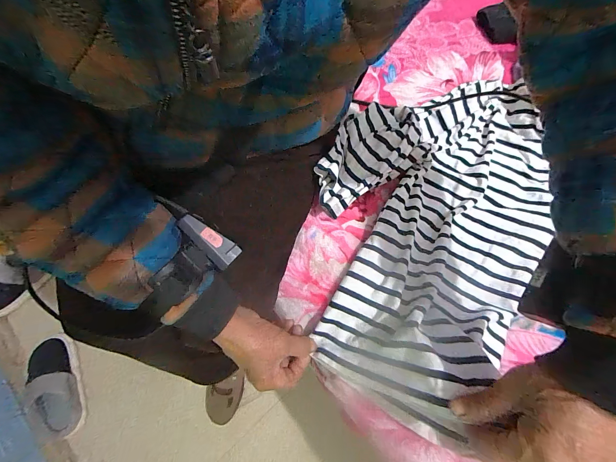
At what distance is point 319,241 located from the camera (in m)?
0.380

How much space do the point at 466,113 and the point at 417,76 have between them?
0.371 feet

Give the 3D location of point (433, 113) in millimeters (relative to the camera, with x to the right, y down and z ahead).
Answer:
(202, -188, 447)

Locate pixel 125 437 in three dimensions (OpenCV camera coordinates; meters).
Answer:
(-0.457, 0.519, 0.701)

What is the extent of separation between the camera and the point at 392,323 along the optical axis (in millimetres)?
314

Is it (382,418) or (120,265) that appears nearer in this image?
(120,265)

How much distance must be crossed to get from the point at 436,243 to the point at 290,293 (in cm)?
20.7

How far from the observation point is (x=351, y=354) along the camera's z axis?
12.53 inches

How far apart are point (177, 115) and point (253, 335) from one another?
22.1 cm

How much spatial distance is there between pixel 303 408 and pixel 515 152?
29.37 inches

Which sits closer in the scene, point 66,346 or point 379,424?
point 379,424

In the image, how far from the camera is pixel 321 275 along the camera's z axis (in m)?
0.368

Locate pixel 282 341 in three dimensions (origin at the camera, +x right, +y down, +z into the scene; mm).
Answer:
(-27, 118, 298)

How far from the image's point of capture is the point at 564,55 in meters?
0.191

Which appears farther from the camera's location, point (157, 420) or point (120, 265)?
point (157, 420)

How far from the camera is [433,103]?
455 millimetres

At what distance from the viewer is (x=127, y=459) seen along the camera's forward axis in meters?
0.689

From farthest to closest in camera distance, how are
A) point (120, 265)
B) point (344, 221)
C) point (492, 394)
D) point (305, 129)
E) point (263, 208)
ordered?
point (344, 221) → point (263, 208) → point (305, 129) → point (120, 265) → point (492, 394)

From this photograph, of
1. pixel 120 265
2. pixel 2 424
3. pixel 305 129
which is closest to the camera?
pixel 120 265

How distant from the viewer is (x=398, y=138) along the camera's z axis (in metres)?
0.382

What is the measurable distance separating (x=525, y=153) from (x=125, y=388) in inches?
39.95

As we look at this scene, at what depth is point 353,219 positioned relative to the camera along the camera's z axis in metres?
0.398

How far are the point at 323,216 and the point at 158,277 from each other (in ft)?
0.730
